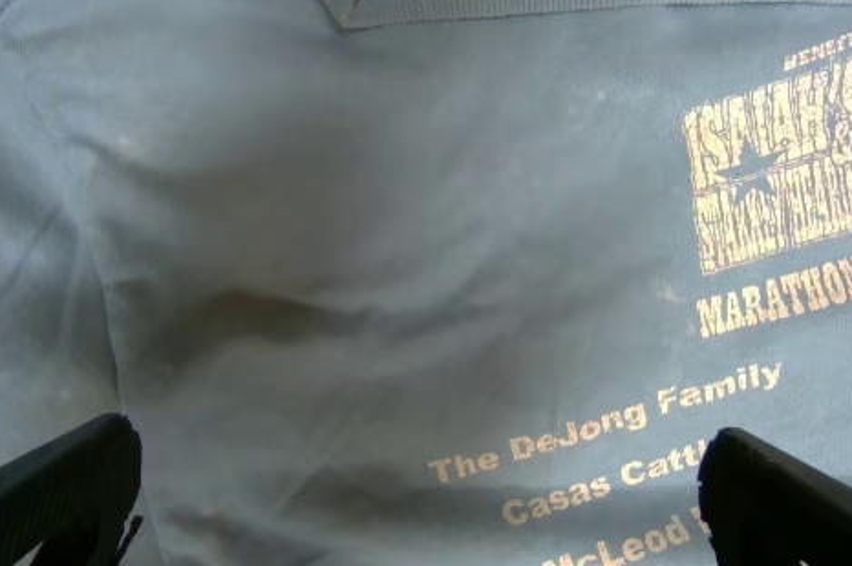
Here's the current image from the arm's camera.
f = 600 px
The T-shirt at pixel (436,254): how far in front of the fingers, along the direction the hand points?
Roughly 0.090 m.

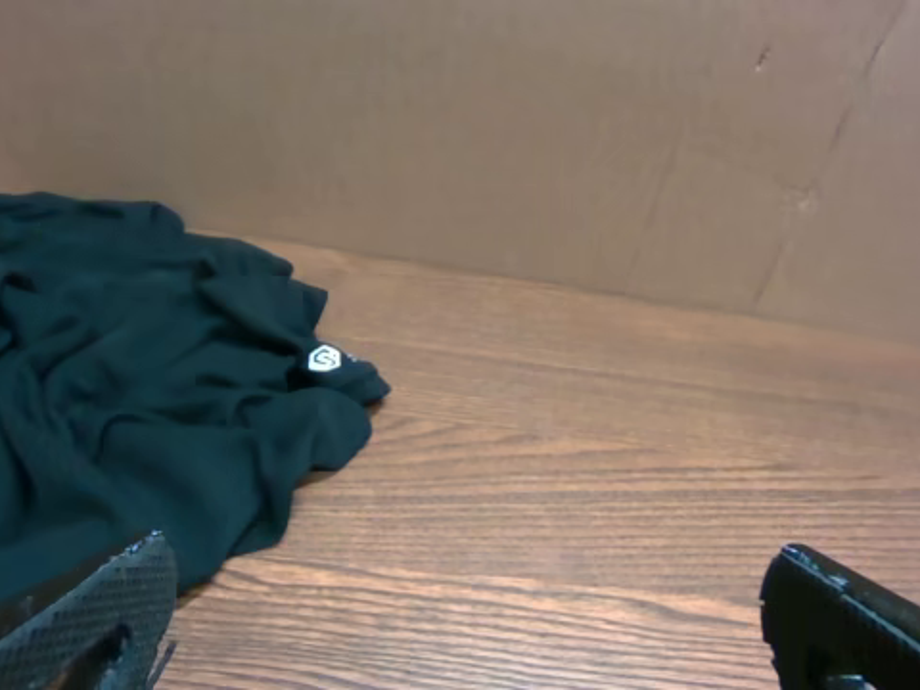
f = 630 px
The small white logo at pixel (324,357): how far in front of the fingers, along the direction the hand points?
Roughly 0.257 m.

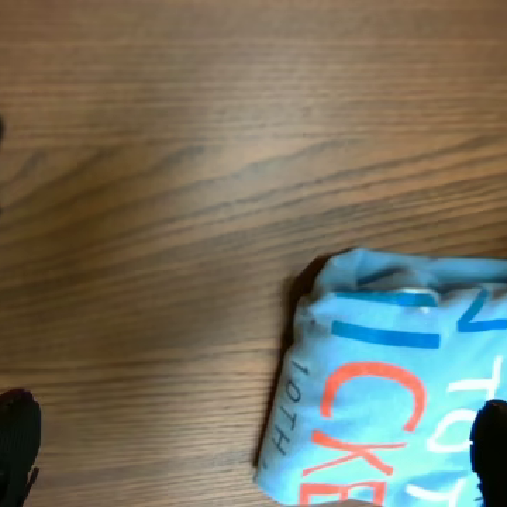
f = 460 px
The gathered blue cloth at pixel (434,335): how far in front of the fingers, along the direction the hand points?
Roughly 0.117 m.

